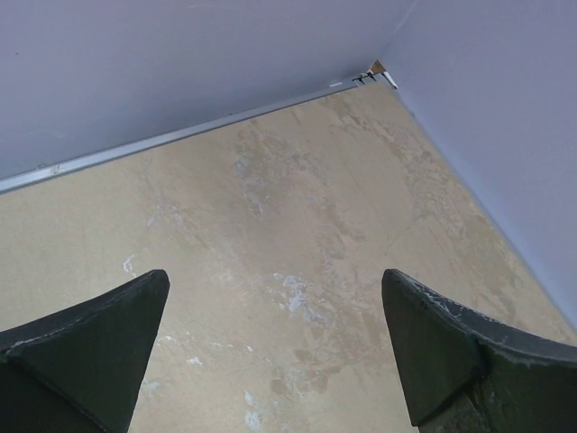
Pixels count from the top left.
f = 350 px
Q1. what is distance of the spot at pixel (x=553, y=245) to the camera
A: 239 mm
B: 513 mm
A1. B

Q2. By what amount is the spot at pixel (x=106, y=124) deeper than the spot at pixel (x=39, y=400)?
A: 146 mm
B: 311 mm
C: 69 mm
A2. B

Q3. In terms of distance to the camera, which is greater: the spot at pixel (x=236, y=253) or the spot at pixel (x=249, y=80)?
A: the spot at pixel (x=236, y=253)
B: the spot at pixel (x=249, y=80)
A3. B

